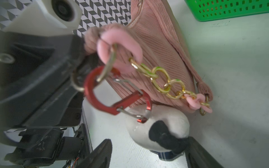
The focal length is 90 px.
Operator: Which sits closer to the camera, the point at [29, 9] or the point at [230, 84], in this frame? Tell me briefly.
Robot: I'd say the point at [29, 9].
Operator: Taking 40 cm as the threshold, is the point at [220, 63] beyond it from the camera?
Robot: no
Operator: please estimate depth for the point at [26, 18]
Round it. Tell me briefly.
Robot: Its depth is about 9 cm.
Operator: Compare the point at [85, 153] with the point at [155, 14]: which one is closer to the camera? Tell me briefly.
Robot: I'd say the point at [155, 14].
